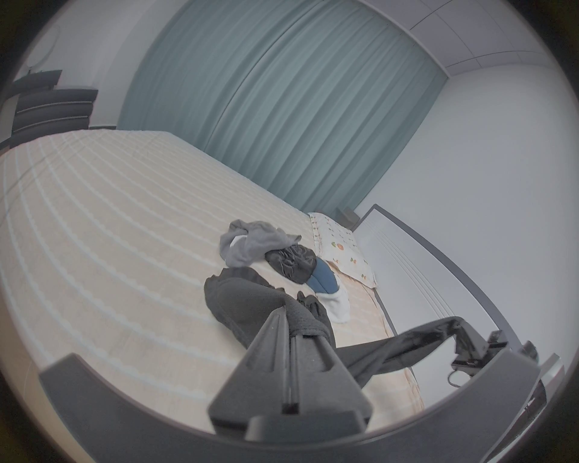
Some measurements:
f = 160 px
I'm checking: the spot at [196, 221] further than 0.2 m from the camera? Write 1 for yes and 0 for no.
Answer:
1
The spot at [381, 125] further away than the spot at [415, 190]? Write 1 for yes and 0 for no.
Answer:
1
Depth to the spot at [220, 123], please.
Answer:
1.27 m
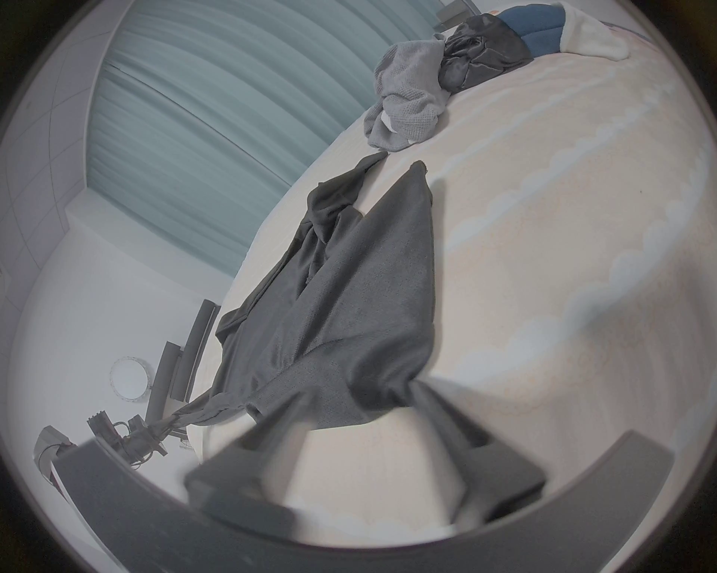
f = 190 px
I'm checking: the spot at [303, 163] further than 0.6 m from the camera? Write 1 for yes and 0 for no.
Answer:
1
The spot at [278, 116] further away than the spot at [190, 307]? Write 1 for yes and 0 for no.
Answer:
0
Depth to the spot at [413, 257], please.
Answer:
0.13 m
